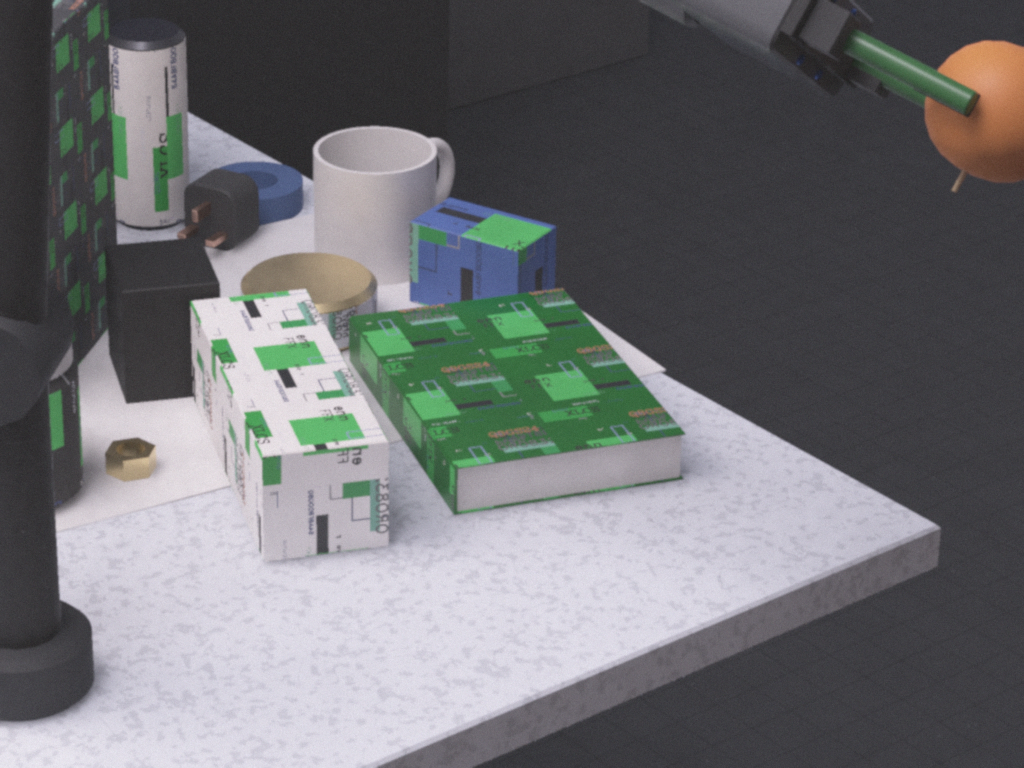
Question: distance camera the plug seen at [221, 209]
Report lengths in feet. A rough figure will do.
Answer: 7

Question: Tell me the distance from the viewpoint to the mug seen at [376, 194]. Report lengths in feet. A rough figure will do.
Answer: 6

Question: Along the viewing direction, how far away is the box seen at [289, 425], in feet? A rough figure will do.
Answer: 6

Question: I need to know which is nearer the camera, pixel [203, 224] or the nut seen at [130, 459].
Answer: nut seen at [130, 459]

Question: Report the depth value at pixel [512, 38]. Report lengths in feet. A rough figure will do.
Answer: 14

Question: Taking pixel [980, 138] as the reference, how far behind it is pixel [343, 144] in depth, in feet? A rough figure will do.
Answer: 2

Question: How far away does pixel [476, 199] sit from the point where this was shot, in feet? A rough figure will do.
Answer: 13

